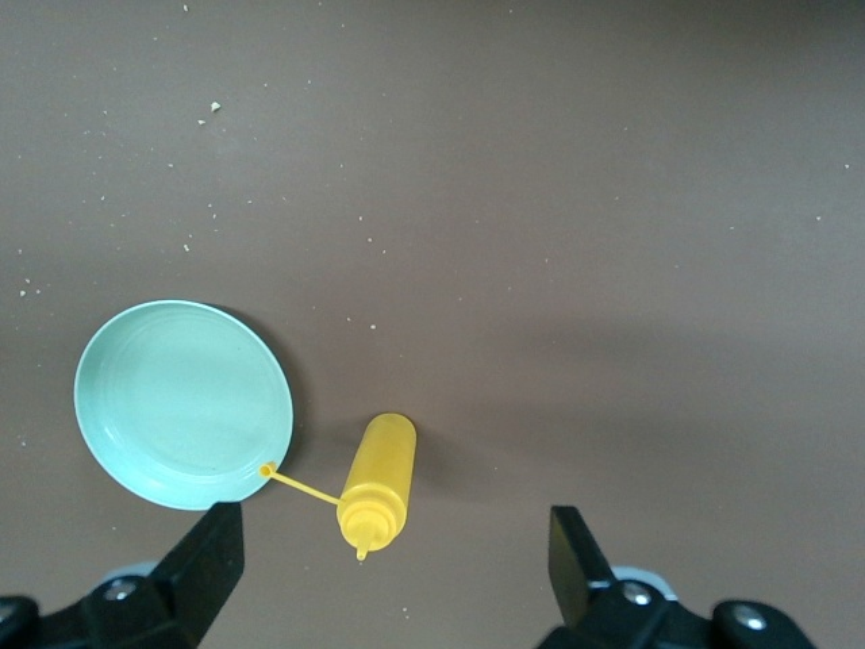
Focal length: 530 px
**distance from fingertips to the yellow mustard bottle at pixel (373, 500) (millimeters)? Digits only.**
195

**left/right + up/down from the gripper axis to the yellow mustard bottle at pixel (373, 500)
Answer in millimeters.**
left: 29, down: 77

